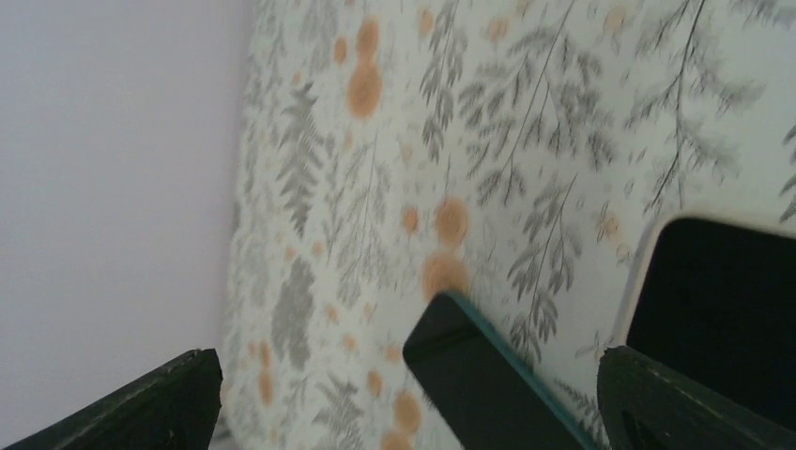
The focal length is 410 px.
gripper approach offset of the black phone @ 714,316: 0.06 m
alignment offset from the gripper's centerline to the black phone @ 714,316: 0.12 m to the right; 0.03 m down
